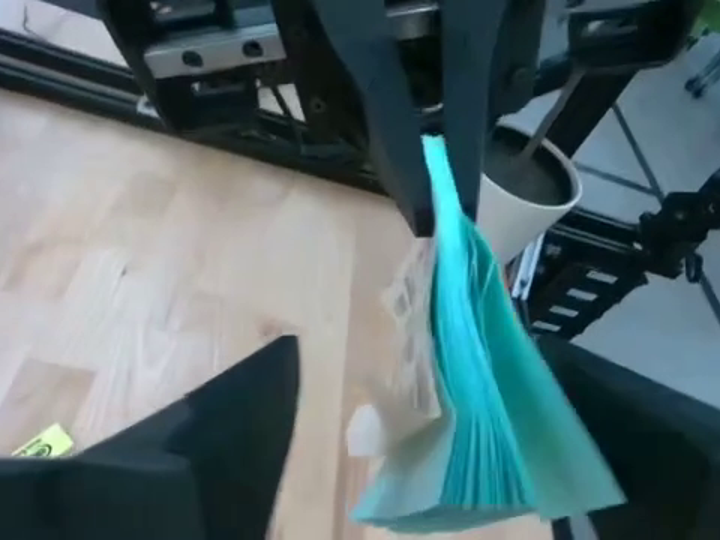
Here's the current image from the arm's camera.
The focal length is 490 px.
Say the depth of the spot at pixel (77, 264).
0.410 m
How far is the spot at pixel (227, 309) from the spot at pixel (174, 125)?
0.266 m
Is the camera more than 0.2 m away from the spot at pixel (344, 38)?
no
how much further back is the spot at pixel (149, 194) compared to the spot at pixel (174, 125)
0.299 m
